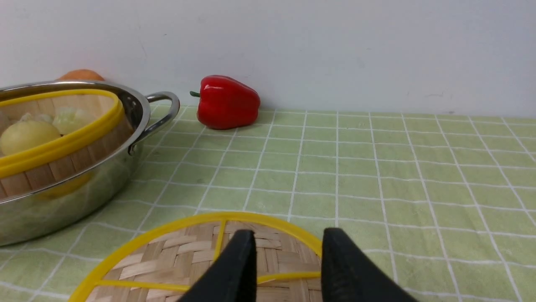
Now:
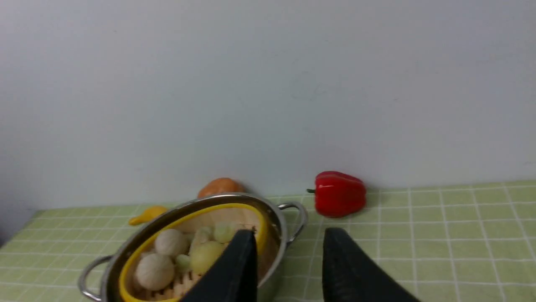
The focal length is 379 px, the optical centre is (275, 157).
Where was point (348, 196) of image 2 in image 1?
[236, 103]
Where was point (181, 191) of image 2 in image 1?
[30, 82]
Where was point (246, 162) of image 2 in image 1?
[119, 52]
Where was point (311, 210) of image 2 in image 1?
[192, 121]
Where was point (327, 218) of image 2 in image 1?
[209, 129]
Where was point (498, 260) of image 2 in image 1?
[386, 178]
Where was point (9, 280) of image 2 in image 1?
out of view
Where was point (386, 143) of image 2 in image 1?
[288, 49]
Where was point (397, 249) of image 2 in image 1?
[280, 162]
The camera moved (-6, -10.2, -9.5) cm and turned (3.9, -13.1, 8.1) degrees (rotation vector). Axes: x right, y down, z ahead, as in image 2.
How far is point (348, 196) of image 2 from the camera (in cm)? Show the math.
In image 1: (236, 103)
Lens distortion: small
Corrected for the turn = (236, 103) rotated by (-3.9, 13.1, -8.1) degrees = (317, 129)
Disparity in y = 129 - 196 = -67 px
Pixels from centre = 129 - 157 = -28 px
Depth = (focal length × move down - pixels from centre × move ahead) / disparity = (379 × (-10.2) - (-28) × (-9.5)) / (-67) = (-3865.8 - 266) / (-67) = -4131.8 / (-67) = 61.7 cm
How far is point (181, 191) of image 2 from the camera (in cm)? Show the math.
In image 1: (30, 82)
Lens distortion: small
Corrected for the turn = (30, 82) rotated by (-3.9, 13.1, -8.1) degrees = (135, 141)
Disparity in y = 141 - 191 = -50 px
Pixels from centre = 141 - 157 = -16 px
Depth = (focal length × move down - pixels from centre × move ahead) / disparity = (379 × (-10.2) - (-16) × (-9.5)) / (-50) = (-3865.8 - 152) / (-50) = -4017.8 / (-50) = 80.4 cm
